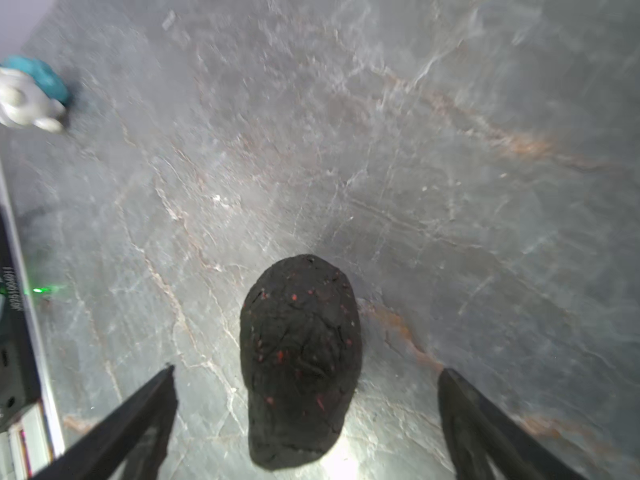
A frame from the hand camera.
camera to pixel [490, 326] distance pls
Looks like 12.7 cm.

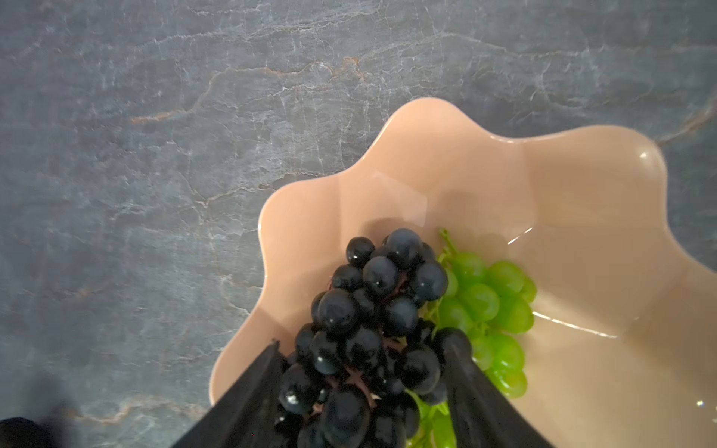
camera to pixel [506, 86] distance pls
Looks like 19.2 cm.

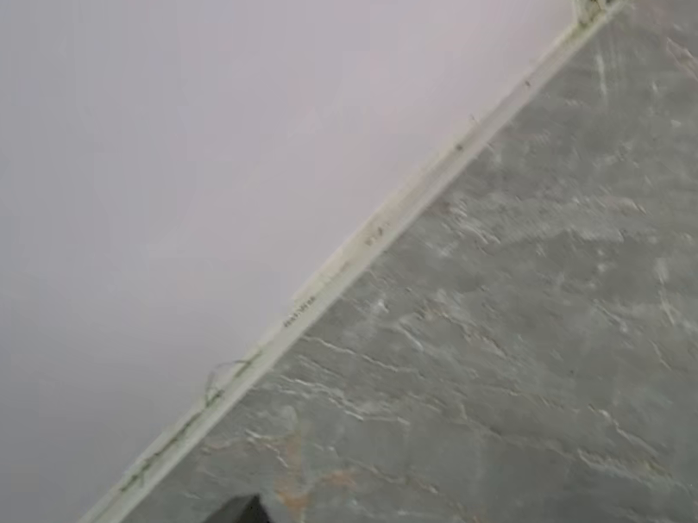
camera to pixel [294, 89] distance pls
Looks like 33.8 cm.

